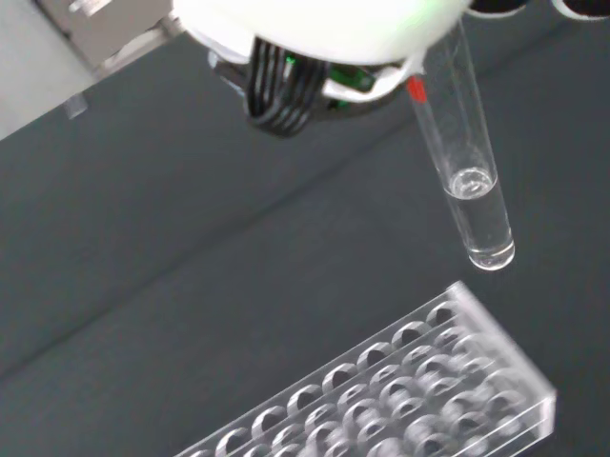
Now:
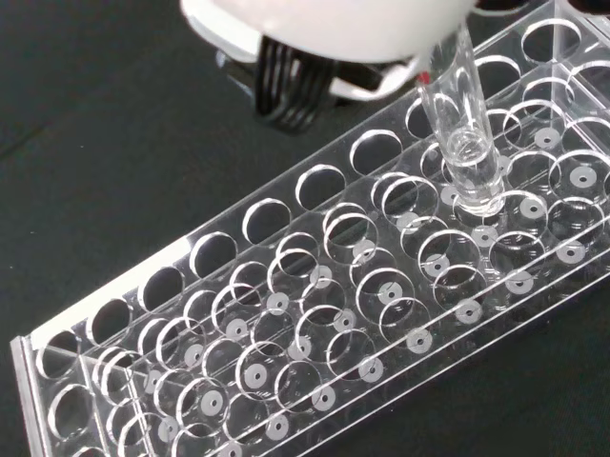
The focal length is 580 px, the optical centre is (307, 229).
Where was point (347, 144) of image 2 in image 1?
[324, 373]
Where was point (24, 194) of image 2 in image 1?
[75, 375]
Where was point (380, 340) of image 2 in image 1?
out of view
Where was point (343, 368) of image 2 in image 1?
out of view
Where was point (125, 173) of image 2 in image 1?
[157, 363]
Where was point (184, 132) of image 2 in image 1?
[204, 333]
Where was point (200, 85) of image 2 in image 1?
[218, 296]
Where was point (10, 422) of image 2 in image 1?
out of view
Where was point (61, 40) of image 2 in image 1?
[110, 250]
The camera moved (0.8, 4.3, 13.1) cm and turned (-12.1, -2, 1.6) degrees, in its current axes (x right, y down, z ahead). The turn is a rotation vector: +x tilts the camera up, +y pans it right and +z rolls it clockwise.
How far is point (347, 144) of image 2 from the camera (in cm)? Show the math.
Match in image 1: (324, 373)
Lens distortion: small
With the camera's turn undone = (324, 373) rotated by (12.1, 2, -1.6) degrees = (346, 247)
Parallax in y = 247 − 144 = 103 px
Pixels from centre = 247 − 229 = 18 px
Depth = (focal length × move down − pixels from centre × move ahead) ÷ parallax = (580 × 4.3 − 18 × 13.1) ÷ 103 = (2494 − 235.8) ÷ 103 = 2258.2 ÷ 103 = 21.9 cm
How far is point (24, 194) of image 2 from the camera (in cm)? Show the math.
Match in image 1: (75, 375)
Lens distortion: small
With the camera's turn undone = (75, 375) rotated by (12.1, 2, -1.6) degrees = (107, 254)
Parallax in x = 107 − 24 = 83 px
Pixels from centre = 107 − 307 = -200 px
Depth = (focal length × move right − pixels from centre × move ahead) ÷ parallax = (580 × 0.8 − (-200) × 13.1) ÷ 83 = (464 − (-2620)) ÷ 83 = 3084 ÷ 83 = 37.2 cm
